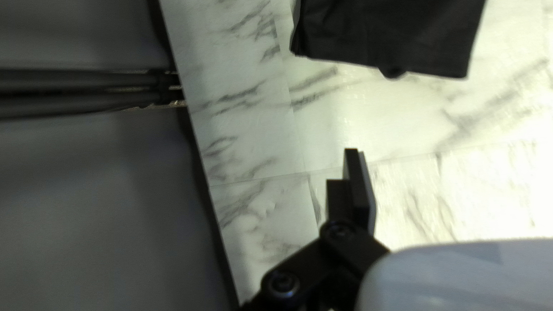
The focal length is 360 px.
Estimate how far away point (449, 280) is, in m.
0.069
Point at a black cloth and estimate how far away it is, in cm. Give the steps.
Position in the image: (395, 25)
Opposite edges: (296, 27), (477, 28)
Size in the image = sqrt((477 - 296)^2 + (28 - 27)^2) = 181 px
True size ≈ 21.4 cm
Distance from the camera = focal length * true size / size in the image = 360 * 21.4 / 181 = 42.6 cm
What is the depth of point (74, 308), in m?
0.348
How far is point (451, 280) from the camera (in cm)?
6.9
